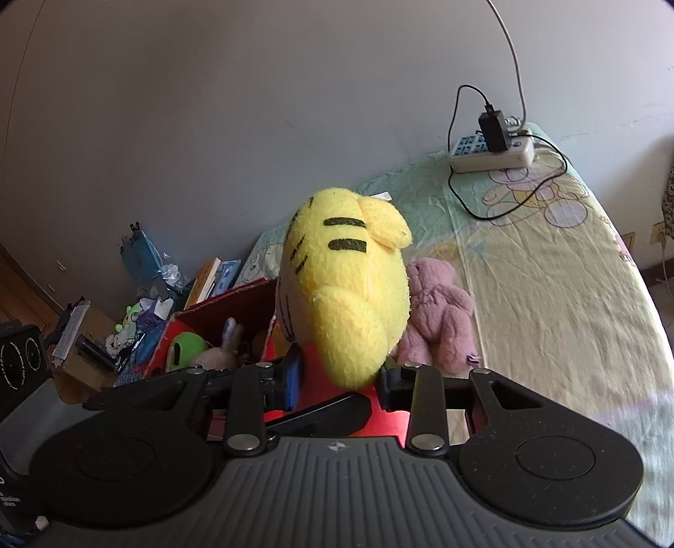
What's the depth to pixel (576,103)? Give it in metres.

0.468 m

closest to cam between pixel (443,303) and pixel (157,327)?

pixel (443,303)

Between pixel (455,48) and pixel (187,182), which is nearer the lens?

pixel (455,48)

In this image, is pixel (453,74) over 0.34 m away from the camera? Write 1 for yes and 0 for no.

1

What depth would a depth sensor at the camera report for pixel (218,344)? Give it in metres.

0.546 m

